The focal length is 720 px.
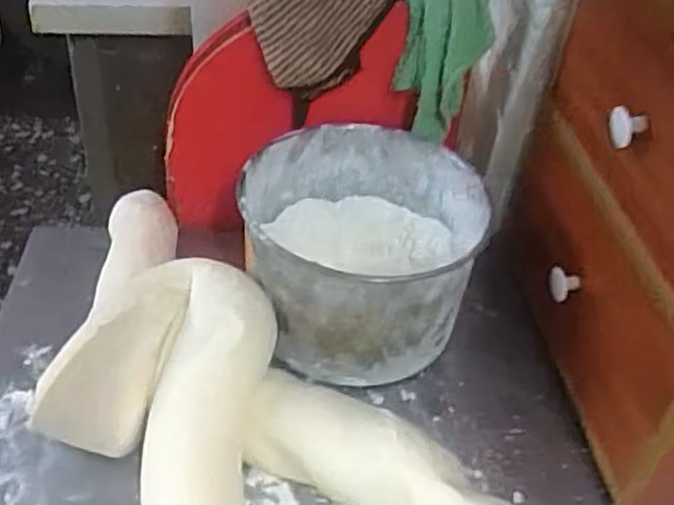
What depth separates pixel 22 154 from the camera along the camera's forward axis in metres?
2.232

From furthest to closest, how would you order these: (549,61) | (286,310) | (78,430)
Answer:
1. (549,61)
2. (286,310)
3. (78,430)

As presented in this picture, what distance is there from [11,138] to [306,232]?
1902 millimetres

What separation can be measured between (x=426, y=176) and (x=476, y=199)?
5.8 centimetres

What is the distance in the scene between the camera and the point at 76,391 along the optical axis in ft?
1.743

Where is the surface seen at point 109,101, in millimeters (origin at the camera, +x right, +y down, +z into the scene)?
(-450, -300, 1383)

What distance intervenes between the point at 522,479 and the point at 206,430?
0.256 meters

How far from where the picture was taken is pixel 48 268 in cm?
72.7

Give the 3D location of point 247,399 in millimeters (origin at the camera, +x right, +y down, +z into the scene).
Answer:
(-68, 111, 546)

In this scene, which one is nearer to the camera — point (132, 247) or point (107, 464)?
point (107, 464)

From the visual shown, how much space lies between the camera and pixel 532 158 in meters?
0.745

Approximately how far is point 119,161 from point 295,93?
968mm

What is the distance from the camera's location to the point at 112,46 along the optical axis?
1239 mm

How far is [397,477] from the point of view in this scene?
52.9cm

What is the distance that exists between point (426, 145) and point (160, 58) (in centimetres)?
70.4

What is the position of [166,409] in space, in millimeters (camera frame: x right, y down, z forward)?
(-129, 118, 538)

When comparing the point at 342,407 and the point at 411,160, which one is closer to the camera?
the point at 342,407

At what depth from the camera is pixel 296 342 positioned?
2.054 ft

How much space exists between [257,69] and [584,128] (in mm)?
303

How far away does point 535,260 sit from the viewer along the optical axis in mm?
752

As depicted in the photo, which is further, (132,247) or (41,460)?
(132,247)

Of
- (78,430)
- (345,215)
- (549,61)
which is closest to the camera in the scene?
(78,430)

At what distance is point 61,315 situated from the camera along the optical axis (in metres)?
0.678
